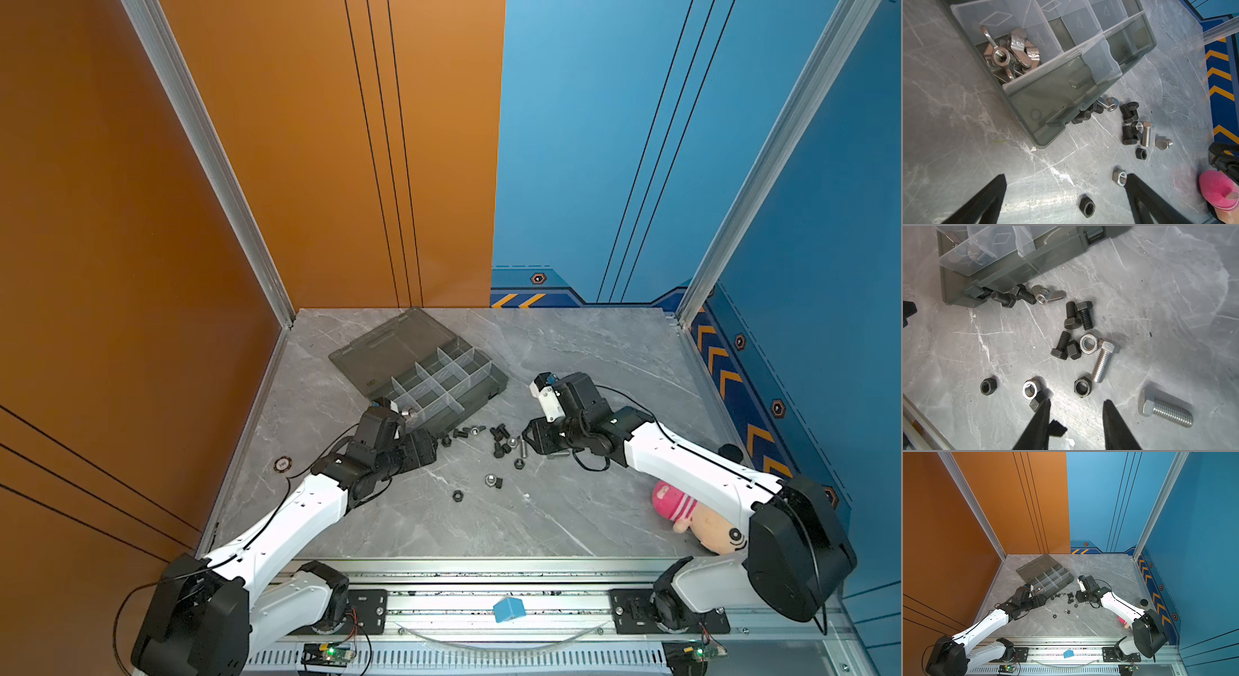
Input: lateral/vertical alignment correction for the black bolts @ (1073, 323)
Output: Left 0.1 inches, up 0.0 inches.
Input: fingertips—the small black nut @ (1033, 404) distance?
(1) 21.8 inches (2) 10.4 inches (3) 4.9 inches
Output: 3
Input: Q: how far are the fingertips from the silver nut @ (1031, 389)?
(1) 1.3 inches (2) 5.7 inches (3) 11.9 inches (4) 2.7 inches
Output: 2
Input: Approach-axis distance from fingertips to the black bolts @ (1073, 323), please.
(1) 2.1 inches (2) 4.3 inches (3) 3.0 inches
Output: 2
